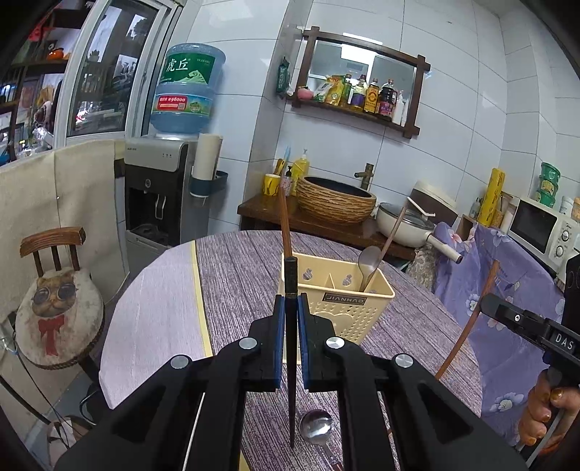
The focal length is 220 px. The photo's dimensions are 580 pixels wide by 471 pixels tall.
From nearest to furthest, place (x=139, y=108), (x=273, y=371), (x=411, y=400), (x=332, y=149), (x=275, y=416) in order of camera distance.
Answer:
(x=411, y=400) < (x=273, y=371) < (x=275, y=416) < (x=139, y=108) < (x=332, y=149)

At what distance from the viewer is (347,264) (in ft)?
0.996

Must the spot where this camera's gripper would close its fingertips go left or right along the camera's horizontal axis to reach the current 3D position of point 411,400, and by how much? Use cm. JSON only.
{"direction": "right", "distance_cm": 3.5}

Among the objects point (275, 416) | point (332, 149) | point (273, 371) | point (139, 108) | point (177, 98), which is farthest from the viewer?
point (332, 149)

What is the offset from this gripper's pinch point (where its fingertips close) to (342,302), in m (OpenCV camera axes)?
(0.059, 0.033, 0.114)

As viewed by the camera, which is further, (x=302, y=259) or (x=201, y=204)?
(x=201, y=204)

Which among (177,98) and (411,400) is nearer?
(411,400)

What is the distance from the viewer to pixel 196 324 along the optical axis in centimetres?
32.3

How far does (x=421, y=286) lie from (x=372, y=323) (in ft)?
1.465

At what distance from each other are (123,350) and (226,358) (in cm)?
29.6

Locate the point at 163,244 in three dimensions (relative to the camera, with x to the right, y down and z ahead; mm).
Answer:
(-518, 4, 803)

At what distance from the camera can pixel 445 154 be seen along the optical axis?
1038 millimetres

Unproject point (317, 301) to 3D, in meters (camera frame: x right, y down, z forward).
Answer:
(0.029, 0.065, 0.242)

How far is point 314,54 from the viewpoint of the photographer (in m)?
0.958

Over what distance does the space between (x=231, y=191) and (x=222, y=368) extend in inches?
38.23

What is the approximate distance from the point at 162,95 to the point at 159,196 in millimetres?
402

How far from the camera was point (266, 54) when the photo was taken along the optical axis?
68.5 cm

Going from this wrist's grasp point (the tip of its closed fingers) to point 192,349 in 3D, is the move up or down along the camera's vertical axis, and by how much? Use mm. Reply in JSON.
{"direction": "down", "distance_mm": 122}

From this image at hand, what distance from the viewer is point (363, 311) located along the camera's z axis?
0.254 meters

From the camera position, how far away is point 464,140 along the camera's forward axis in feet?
3.162

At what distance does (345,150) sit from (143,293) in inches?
46.67

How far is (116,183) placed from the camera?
0.698 meters

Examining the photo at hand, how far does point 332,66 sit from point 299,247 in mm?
1105

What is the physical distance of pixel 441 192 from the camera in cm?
97.5

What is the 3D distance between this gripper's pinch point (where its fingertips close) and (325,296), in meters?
0.118

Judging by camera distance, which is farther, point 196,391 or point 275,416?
point 275,416

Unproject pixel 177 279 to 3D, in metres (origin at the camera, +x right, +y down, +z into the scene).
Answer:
(-0.231, 0.073, 0.406)
